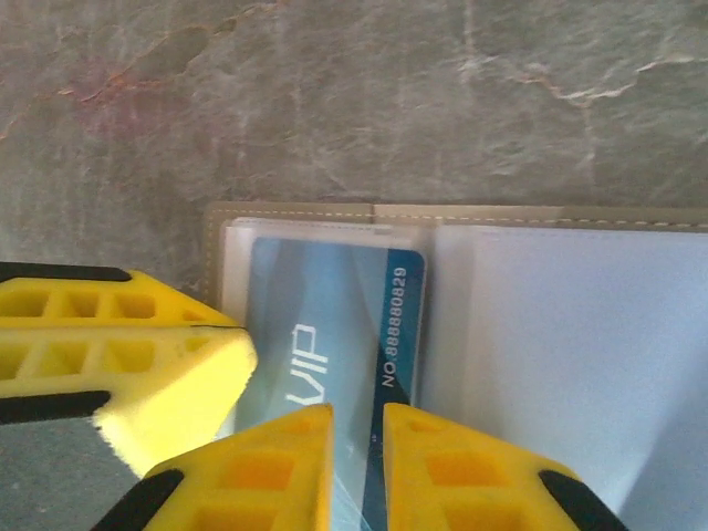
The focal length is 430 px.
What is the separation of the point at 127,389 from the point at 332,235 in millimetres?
58

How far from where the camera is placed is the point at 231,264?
0.450 feet

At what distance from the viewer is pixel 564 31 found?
88mm

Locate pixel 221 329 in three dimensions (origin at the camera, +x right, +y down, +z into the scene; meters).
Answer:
(-0.035, 0.017, 0.109)

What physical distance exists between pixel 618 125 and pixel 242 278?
10.4 cm

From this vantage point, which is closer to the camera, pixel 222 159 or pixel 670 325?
pixel 670 325

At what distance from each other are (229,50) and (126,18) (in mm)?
67

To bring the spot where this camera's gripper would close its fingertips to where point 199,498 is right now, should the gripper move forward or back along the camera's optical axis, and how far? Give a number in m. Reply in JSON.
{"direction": "back", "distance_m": 0.036}

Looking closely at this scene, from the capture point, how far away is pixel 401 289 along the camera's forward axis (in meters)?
0.099

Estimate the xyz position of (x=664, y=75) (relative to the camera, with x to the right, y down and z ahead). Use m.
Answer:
(0.056, -0.034, 0.079)

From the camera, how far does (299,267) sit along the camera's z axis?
116 mm

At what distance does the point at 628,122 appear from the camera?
82 mm

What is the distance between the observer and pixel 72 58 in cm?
19.5

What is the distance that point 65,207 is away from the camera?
19.6 centimetres

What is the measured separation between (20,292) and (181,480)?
7.4cm

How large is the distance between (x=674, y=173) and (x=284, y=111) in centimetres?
9.8

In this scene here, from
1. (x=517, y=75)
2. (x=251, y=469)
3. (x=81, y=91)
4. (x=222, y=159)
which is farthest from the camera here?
(x=81, y=91)

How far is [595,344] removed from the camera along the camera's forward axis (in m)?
0.079

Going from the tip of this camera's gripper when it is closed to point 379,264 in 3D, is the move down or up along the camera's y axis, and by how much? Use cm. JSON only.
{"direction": "up", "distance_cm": 3.4}

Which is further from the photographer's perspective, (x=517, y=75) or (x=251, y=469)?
(x=517, y=75)

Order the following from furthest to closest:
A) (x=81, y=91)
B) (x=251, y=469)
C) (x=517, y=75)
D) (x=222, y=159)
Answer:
(x=81, y=91)
(x=222, y=159)
(x=517, y=75)
(x=251, y=469)

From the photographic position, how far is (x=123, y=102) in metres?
0.173

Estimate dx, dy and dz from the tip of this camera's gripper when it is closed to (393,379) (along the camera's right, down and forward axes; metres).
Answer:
(0.008, -0.008, 0.005)

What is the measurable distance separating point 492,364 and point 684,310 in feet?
0.114

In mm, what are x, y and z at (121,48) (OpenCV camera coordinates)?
(-97, -87, 174)

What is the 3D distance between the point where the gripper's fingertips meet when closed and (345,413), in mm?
11
